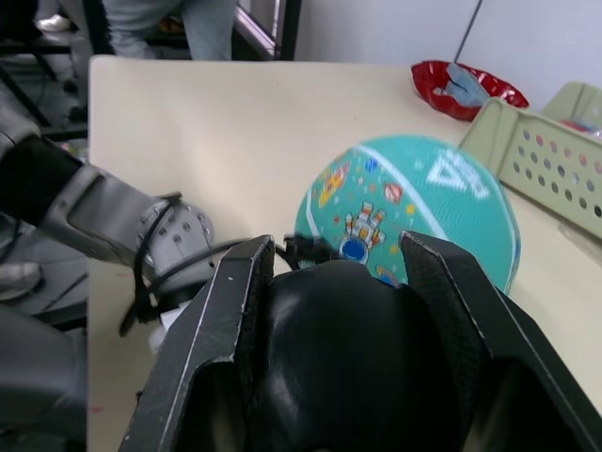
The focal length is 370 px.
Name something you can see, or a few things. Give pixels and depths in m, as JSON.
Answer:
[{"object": "black T-handle", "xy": [353, 348], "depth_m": 0.069}]

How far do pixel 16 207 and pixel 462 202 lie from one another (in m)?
0.30

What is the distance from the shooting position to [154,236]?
0.26 metres

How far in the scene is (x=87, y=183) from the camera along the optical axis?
263 mm

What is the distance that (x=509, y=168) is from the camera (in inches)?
19.69

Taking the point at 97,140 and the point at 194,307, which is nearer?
the point at 194,307

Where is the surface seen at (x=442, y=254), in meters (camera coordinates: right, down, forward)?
(0.031, 0.007, 0.078)

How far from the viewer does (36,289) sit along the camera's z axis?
1076 millimetres

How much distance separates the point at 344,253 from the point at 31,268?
118.2 centimetres

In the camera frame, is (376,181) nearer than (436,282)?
No

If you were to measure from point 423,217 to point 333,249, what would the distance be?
58 mm

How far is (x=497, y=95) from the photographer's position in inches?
29.23

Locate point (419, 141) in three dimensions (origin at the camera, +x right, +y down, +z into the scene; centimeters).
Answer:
(8.8, -5.9, 26.6)

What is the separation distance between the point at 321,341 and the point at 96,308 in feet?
0.97

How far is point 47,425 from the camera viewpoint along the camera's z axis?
412 mm

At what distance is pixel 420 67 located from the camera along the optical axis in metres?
0.76

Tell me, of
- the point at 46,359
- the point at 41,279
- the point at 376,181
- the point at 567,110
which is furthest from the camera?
the point at 41,279

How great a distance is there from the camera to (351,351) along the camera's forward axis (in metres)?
0.07
